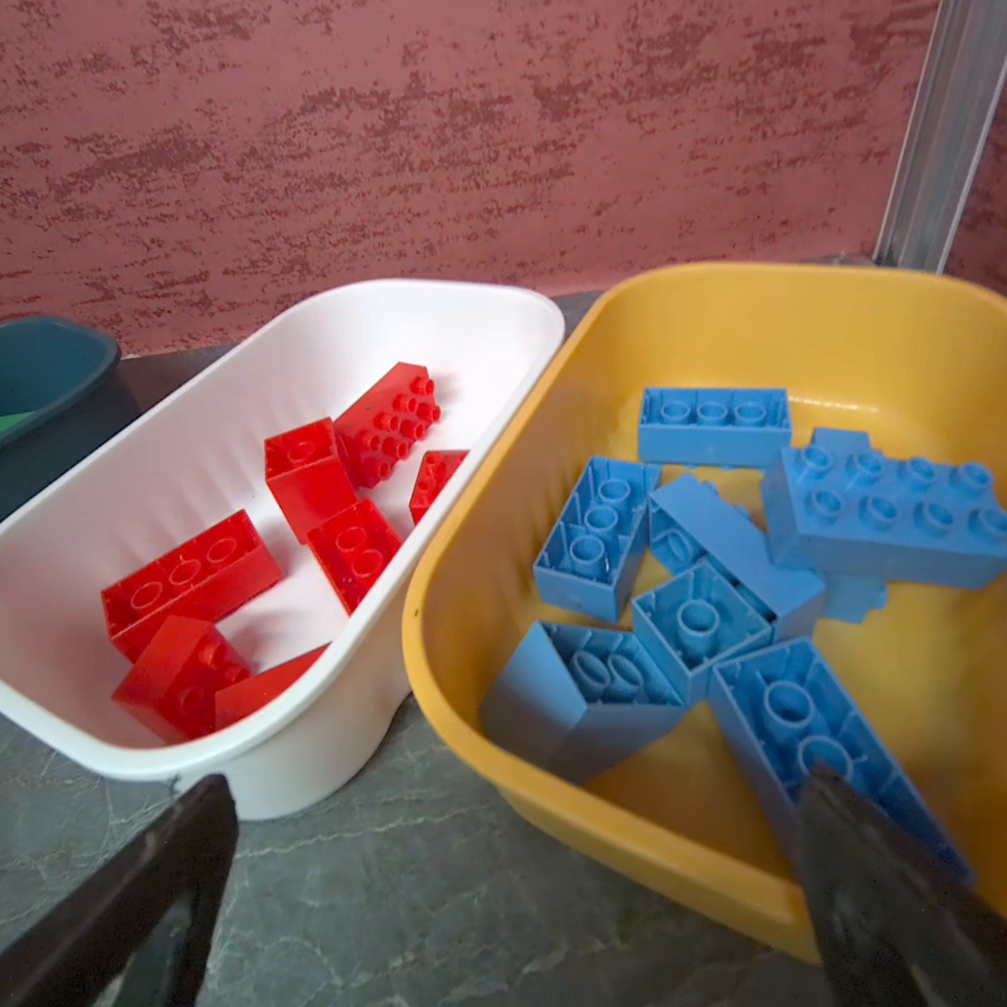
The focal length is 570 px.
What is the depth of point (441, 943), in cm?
15.7
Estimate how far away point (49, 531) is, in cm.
22.3
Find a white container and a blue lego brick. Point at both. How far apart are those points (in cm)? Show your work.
White container: pixel (20, 637), depth ≈ 20.4 cm
Blue lego brick: pixel (875, 516), depth ≈ 16.4 cm
Offset in the image plane ≈ 28.2 cm
Depth offset = 20.4 − 16.4 = 4.0 cm
Distance = √(offset in the image plane² + depth offset²) = √(28.2² + 4.0²) = 28.5 cm
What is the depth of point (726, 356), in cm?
29.0
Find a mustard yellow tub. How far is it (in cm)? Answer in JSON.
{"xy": [1000, 683], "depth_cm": 15.9}
